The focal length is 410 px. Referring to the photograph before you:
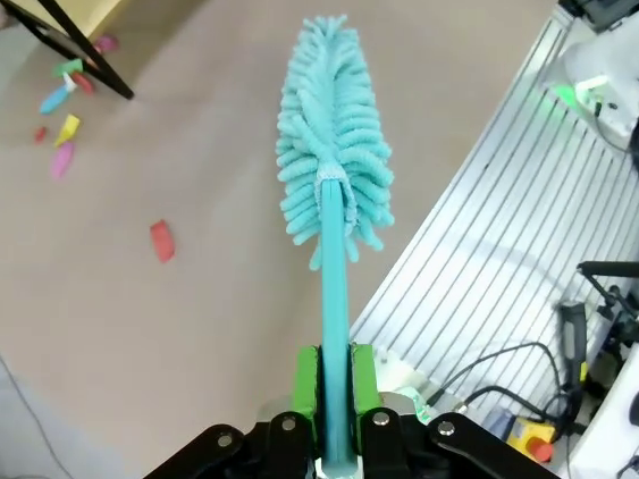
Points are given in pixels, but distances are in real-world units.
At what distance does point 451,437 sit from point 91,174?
20.12 inches

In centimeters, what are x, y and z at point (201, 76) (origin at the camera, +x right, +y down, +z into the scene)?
(-14.9, -20.8, 48.3)

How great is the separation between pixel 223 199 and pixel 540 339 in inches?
23.92

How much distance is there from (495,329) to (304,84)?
23.24 inches

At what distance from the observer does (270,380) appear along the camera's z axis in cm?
48.6

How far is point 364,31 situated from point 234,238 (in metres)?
0.33

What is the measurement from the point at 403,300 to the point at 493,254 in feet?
0.59

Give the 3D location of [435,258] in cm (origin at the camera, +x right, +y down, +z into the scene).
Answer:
(19.0, 3.0, 65.8)

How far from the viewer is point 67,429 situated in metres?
1.26

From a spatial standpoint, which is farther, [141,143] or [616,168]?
[616,168]

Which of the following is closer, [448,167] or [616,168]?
[448,167]

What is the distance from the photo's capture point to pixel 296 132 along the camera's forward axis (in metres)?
0.22

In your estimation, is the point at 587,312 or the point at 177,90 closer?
the point at 177,90

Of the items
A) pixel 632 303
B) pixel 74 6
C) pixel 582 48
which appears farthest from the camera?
pixel 632 303

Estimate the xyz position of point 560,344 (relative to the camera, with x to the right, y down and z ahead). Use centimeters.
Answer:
(46.3, 19.7, 68.1)

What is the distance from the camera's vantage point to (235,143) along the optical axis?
1.596ft

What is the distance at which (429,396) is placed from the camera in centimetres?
63.2

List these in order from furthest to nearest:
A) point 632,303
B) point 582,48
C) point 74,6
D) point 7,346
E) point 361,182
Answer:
point 632,303
point 582,48
point 7,346
point 74,6
point 361,182

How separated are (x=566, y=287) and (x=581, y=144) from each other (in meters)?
0.29

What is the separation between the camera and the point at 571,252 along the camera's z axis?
2.262ft

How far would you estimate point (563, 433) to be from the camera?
0.65 m

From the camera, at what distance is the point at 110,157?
1.537ft

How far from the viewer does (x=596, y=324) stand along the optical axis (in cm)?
69.4
